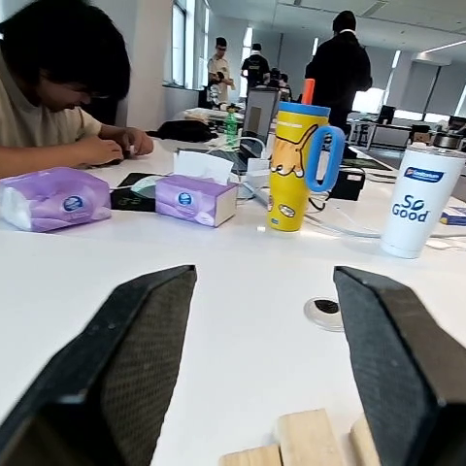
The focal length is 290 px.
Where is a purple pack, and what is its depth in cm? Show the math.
Location: (55, 198)
Endpoints: (48, 170), (60, 227)
Span in the image = √((60 − 48)² + (227 − 170)²) = 58 px
Actual span ≈ 8.8 cm
Distance from the camera = focal length × actual span ÷ span in the image = 290 × 8.8 ÷ 58 = 44.0 cm
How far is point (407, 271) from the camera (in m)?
0.449
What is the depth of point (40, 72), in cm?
66.4
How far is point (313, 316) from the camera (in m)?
0.316
